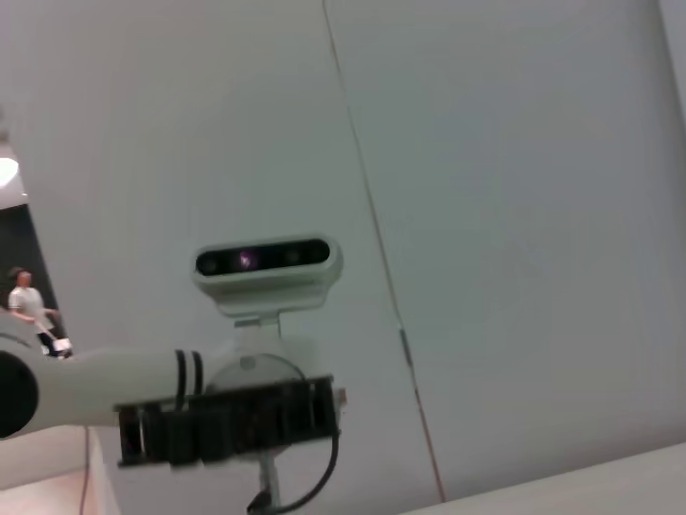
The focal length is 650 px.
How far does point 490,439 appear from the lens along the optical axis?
802 millimetres

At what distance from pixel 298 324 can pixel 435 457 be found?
23.8cm

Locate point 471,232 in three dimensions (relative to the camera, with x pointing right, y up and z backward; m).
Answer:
(0.145, 0.032, -0.778)

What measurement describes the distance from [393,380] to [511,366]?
0.147 meters

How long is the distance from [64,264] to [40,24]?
10.48 inches

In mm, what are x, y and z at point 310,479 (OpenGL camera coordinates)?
(-48, -263, -781)

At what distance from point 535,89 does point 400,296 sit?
0.290 m

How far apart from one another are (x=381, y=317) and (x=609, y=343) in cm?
28.3

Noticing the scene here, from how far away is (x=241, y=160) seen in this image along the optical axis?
2.453 ft

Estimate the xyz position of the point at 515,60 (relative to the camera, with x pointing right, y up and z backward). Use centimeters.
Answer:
(19.1, 23.0, -75.9)

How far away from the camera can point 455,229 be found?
77.7cm

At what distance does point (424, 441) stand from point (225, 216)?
14.41 inches

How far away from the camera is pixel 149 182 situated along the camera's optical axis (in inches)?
29.32

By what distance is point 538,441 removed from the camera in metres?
0.801

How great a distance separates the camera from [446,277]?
0.783 m

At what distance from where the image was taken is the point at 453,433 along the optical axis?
80.4cm

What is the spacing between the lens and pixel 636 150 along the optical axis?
0.774 meters

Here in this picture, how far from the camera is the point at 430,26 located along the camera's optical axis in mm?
751
